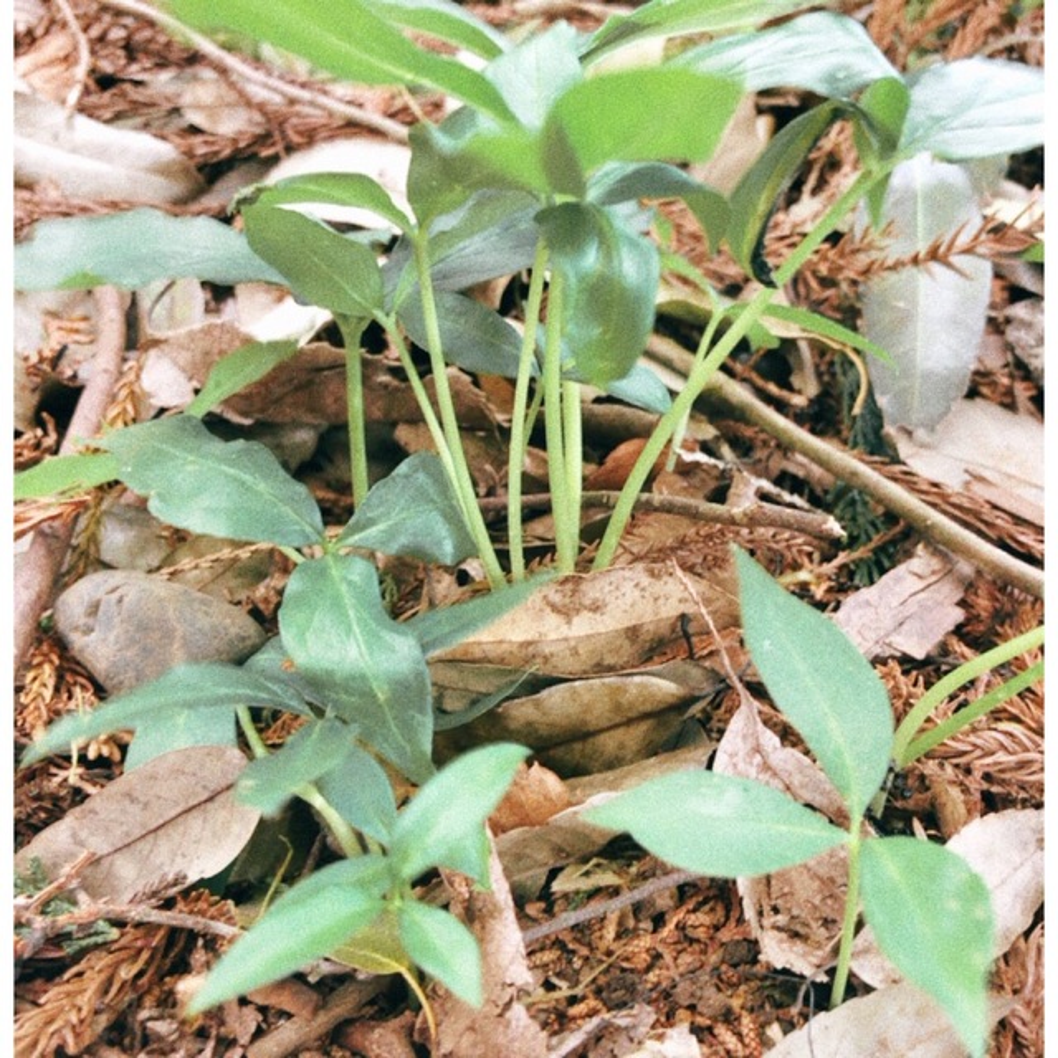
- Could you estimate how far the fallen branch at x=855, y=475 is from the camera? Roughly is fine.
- 54 centimetres
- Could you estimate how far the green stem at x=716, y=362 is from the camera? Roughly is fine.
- 46 centimetres
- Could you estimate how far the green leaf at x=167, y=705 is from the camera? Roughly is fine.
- 40 centimetres
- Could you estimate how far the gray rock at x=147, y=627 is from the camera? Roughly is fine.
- 49 centimetres
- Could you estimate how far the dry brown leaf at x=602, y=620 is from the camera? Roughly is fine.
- 47 centimetres
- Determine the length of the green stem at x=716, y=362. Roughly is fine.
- 13 centimetres
